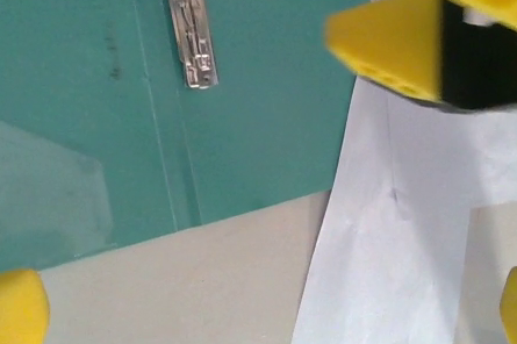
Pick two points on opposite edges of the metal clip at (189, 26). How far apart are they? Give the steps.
Real size ≈ 2.7 cm
Edges: (174, 29), (206, 23)
Size in pixels = √((206 - 174)² + (29 - 23)²) = 33 px
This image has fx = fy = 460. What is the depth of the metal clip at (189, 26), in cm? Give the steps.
Depth = focal length × real size / size in pixels = 460 × 2.7 / 33 = 37.6 cm
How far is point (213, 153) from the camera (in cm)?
35.8
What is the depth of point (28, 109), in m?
0.292
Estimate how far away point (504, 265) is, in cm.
54.8
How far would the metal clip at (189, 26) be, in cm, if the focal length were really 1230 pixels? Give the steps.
Depth = focal length × real size / size in pixels = 1230 × 2.7 / 33 = 100.6 cm
